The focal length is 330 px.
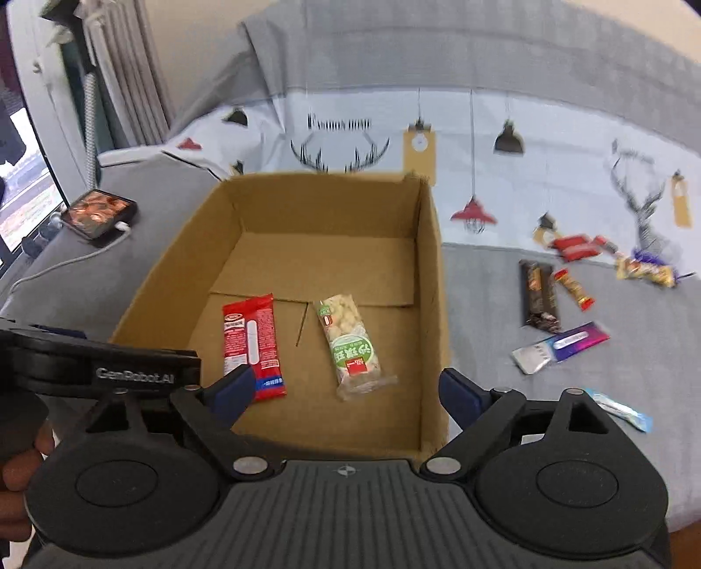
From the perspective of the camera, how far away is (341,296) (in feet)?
1.183

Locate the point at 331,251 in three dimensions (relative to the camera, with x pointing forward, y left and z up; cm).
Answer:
(45.6, 2.4, 5.9)

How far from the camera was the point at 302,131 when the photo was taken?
0.574 metres

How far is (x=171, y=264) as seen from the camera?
325 mm

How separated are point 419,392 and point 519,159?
1.475ft

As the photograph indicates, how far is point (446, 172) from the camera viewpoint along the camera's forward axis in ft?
1.758

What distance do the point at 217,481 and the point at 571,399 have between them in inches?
3.71

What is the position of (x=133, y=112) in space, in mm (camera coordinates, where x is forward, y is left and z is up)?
(671, 606, 511)

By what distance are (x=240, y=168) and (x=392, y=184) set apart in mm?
289

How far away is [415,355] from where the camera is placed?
0.330 m

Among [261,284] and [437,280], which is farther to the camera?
[261,284]

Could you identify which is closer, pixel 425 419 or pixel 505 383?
pixel 425 419

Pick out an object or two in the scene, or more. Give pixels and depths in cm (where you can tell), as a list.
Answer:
- phone (99,215): 32.5 cm
- red snack packet (254,342): 34.3 cm
- open cardboard box (432,272)
- blue-white packet (621,409)
- small orange bar (574,288): 39.3 cm
- dark brown bar (539,300): 38.0 cm

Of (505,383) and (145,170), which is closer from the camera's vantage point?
(505,383)

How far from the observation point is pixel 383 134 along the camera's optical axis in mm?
555

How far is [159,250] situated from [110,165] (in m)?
0.259

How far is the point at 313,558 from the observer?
35 mm

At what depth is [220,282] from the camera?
1.377ft
